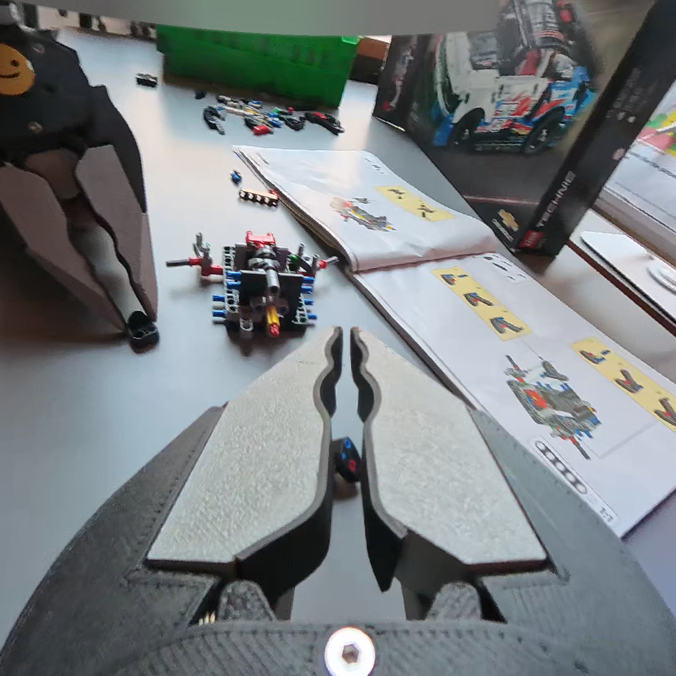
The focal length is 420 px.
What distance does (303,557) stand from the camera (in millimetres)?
69

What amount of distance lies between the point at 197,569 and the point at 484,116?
59.9 centimetres

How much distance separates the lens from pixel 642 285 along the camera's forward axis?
47.8 centimetres

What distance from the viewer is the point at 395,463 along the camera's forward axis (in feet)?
0.26

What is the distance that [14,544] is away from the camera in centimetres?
16.3

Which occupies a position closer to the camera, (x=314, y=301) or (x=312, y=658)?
(x=312, y=658)

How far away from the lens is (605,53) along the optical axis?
0.37 meters

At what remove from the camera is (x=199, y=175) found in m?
0.44

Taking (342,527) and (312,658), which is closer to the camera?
(312,658)

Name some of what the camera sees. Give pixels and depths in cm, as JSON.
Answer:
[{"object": "open instruction booklet", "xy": [496, 330], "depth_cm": 34.1}, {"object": "green bin", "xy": [254, 57], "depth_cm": 66.4}]

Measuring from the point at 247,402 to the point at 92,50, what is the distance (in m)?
0.80

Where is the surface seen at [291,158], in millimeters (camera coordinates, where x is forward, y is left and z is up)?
(530, 56, 217)

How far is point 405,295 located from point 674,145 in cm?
34.0

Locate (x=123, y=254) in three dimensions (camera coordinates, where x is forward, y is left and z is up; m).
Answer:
(0.249, 0.124, 0.046)

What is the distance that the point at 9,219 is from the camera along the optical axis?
230 mm

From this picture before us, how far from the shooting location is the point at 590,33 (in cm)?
39.2

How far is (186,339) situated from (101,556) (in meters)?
0.22
